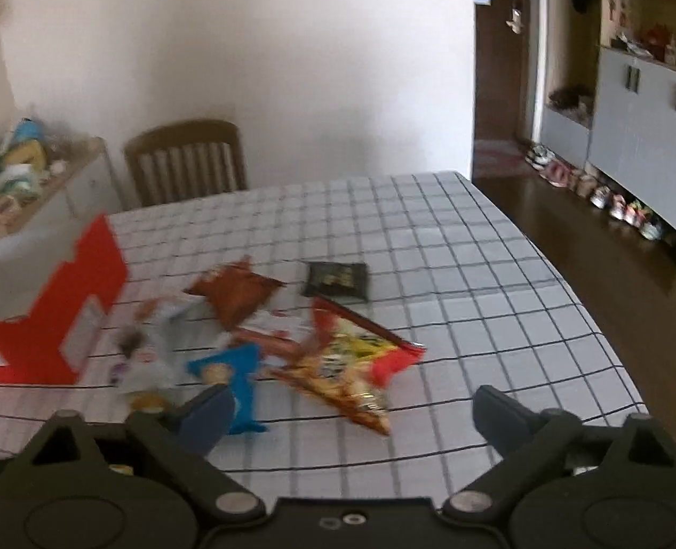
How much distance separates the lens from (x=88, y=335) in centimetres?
39.2

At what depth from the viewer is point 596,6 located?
6.031 feet

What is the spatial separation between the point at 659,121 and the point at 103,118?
7.965ft

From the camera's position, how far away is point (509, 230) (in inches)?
19.99

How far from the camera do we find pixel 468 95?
1.178 m

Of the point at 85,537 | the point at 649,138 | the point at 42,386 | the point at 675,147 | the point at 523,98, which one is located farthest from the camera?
the point at 523,98

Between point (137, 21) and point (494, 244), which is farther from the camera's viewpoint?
point (137, 21)

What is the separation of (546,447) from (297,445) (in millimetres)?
255

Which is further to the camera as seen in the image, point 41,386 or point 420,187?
point 420,187

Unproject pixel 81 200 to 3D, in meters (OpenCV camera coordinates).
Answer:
(-0.769, -0.232, 1.000)

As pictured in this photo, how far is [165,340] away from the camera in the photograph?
36.2cm

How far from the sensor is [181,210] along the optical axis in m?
0.649

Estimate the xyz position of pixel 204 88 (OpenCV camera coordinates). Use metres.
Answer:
(-0.420, -0.584, 1.100)

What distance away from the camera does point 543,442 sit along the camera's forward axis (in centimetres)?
6.9

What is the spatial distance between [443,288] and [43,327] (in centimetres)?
42.4

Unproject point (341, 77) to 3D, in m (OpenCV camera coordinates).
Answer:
(0.005, -0.612, 1.123)

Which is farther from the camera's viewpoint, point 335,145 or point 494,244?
point 335,145

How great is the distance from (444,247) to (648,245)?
1968 mm

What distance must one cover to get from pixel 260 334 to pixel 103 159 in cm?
116.3

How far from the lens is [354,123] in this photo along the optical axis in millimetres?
1217

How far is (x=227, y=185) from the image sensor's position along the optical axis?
1.209m

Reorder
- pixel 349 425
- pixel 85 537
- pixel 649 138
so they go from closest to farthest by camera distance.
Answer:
pixel 85 537, pixel 349 425, pixel 649 138

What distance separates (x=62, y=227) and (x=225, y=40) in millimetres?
851
